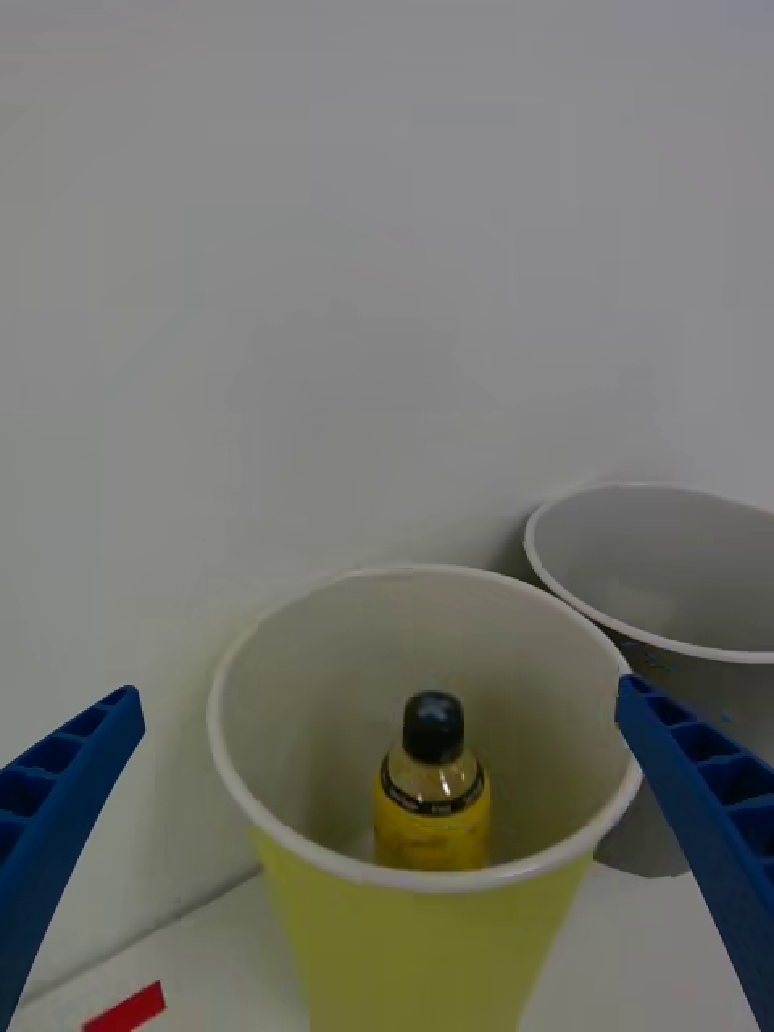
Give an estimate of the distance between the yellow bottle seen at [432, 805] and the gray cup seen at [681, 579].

292 millimetres.

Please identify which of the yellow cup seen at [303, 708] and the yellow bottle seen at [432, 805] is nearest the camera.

The yellow bottle.

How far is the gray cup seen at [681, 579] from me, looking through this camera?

504 millimetres.

